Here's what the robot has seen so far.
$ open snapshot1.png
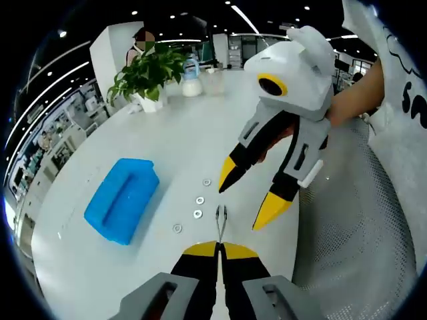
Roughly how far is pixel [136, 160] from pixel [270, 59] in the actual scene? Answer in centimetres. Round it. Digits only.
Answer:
30
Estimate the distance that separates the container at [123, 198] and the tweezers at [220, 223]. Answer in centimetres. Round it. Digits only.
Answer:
23
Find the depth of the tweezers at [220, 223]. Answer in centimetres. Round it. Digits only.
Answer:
22
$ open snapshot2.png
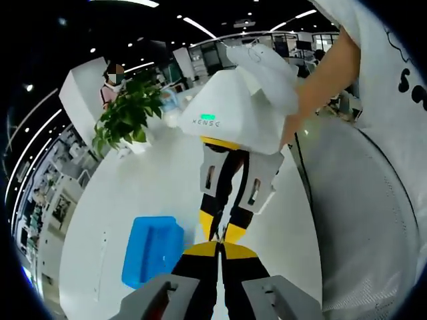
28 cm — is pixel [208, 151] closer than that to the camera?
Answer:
Yes
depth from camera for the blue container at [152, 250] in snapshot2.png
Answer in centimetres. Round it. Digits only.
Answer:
27
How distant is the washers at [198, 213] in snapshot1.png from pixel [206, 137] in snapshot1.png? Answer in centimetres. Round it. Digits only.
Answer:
22
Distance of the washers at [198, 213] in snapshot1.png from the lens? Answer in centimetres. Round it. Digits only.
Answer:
23
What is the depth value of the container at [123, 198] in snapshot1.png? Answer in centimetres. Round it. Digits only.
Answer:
26
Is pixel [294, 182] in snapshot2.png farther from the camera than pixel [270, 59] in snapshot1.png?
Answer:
Yes
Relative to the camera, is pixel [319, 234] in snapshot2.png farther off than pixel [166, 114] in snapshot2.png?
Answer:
No
